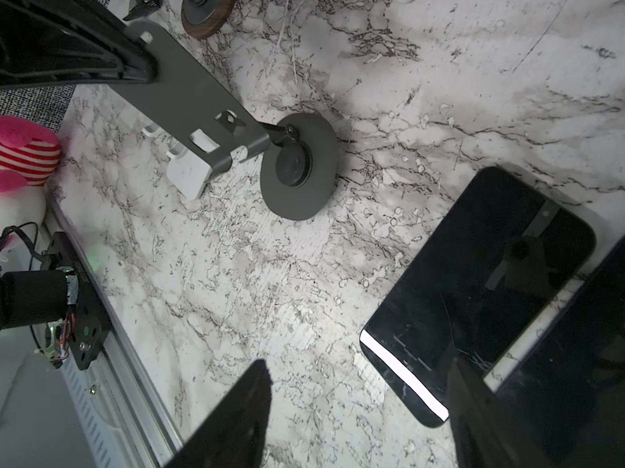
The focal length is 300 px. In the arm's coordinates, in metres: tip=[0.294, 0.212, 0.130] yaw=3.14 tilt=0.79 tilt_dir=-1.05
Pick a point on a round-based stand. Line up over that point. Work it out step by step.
Round-based stand: pixel (301, 163)
Going straight down, the gripper lands at: (432, 321)
Gap right in the picture ≈ -0.092 m
Gap up in the picture ≈ 0.107 m
Picture right, in the arm's axes = (cos(yaw), sin(yaw)) = (cos(3.14), sin(3.14)) = (-1.000, 0.002)
Picture up, in the arm's axes = (-sin(yaw), cos(yaw)) = (-0.002, -1.000)
Move = gap right · picture right + gap up · picture up = -0.092 · (-1.000, 0.002) + 0.107 · (-0.002, -1.000) = (0.092, -0.107) m
Goal = tip + move = (0.294, 0.212) + (0.092, -0.107) = (0.386, 0.105) m
Length of the move = √(0.092² + (-0.107)²) = 0.141 m
Lined up already (within 0.02 m)? 0.141 ≥ 0.02, so no
